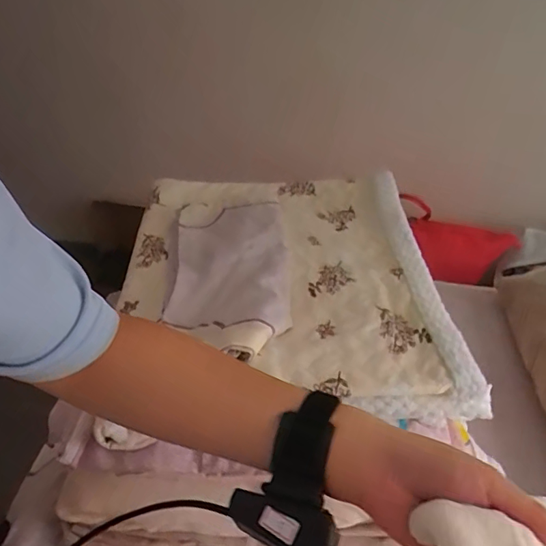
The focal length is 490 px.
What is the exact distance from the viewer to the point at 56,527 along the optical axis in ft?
2.20

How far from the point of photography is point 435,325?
0.59 metres

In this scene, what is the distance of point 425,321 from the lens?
0.60 m

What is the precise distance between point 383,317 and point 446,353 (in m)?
0.09

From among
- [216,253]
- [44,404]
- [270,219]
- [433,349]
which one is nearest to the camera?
[433,349]

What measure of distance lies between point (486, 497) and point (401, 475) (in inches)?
1.94

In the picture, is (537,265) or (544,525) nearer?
(544,525)

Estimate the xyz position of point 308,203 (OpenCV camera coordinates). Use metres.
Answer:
(0.063, -0.124, 0.866)

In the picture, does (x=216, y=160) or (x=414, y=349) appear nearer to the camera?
(x=414, y=349)

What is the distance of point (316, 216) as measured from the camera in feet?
2.70

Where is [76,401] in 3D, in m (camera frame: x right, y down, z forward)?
(-0.141, 0.092, 0.352)

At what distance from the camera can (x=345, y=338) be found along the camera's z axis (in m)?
0.58

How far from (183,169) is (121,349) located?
3.041ft

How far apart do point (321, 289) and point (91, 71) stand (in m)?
0.85

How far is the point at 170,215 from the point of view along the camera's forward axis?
2.722ft

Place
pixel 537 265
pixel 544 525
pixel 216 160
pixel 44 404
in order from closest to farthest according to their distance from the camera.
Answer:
pixel 544 525 → pixel 216 160 → pixel 44 404 → pixel 537 265

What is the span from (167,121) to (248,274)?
1.993ft

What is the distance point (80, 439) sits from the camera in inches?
20.83

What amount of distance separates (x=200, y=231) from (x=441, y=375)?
1.387 ft

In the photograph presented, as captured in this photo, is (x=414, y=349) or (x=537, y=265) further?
(x=537, y=265)

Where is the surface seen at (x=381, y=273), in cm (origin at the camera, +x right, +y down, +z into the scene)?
(15.4, 0.0, 69.8)

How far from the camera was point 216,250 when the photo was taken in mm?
705

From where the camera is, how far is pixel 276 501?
0.31m
